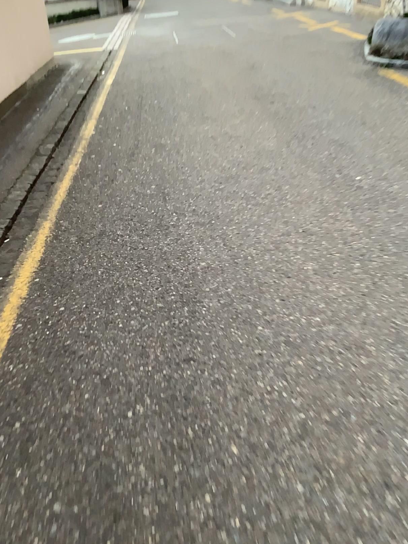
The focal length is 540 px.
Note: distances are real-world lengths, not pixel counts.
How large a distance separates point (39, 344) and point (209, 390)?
762mm

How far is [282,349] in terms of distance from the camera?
2017 mm

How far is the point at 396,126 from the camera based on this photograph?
4.34 metres

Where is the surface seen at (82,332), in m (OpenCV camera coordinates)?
(-0.50, 0.25, 2.23)

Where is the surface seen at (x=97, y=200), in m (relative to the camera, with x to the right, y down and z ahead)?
(-0.70, -0.47, 3.52)

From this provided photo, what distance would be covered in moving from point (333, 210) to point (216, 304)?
3.62ft

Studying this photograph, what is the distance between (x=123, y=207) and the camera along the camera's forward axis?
3.37 meters

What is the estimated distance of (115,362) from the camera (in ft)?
6.68

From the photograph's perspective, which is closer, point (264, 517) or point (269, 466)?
point (264, 517)

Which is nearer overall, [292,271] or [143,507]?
[143,507]

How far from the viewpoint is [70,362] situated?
6.76 feet

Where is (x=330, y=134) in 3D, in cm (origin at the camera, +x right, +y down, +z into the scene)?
(100, -109, 428)

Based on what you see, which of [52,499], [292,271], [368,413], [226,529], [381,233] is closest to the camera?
[226,529]

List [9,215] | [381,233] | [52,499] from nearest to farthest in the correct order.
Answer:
[52,499] < [381,233] < [9,215]

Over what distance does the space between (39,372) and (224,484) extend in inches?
33.8

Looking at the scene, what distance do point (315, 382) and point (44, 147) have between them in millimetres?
3613

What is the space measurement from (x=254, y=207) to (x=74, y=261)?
1.09 metres

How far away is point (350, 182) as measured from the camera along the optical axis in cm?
339

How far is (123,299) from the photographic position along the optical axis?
2423 mm

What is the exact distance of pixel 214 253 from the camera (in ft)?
8.92

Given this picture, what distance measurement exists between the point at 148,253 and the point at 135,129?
95.6 inches

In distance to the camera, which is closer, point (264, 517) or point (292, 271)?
point (264, 517)

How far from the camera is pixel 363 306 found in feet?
7.25
